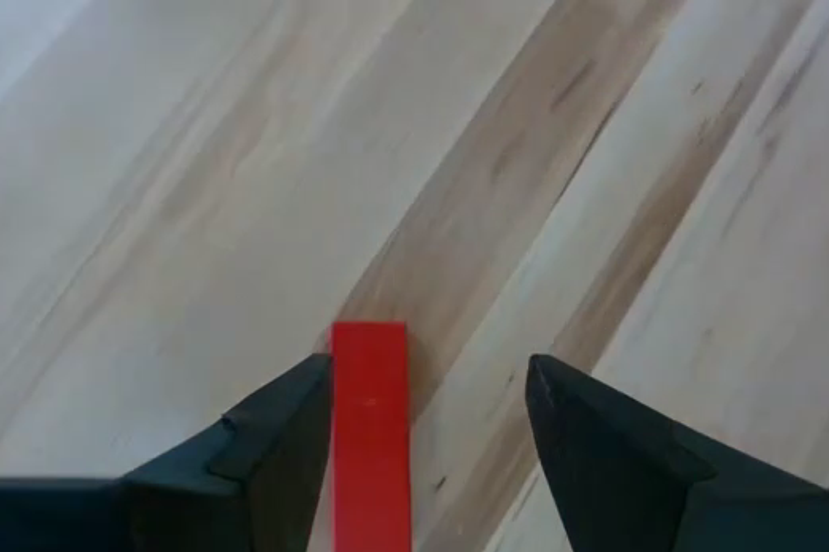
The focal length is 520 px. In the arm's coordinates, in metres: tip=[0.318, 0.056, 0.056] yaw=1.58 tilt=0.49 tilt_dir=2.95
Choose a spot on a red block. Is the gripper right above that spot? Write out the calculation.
Red block: at (368, 438)
Going straight down, the gripper lands at: (406, 374)
Error right in the image ~ -0.012 m
Error up in the image ~ -0.019 m
Image right, in the arm's axes = (cos(yaw), sin(yaw)) = (cos(1.58), sin(1.58)) = (-0.009, 1.000)
Image up, in the arm's axes = (-sin(yaw), cos(yaw)) = (-1.000, -0.009)
Move = error right * image right + error up * image up = -0.012 * (-0.009, 1.000) + (-0.019) * (-1.000, -0.009) = (0.019, -0.012) m
Goal = tip + move = (0.318, 0.056) + (0.019, -0.012) = (0.337, 0.044) m
Length of the move = sqrt(0.019**2 + (-0.012)**2) = 0.022 m
Lined up (within 0.02 m)? 0.022 >= 0.02, so no
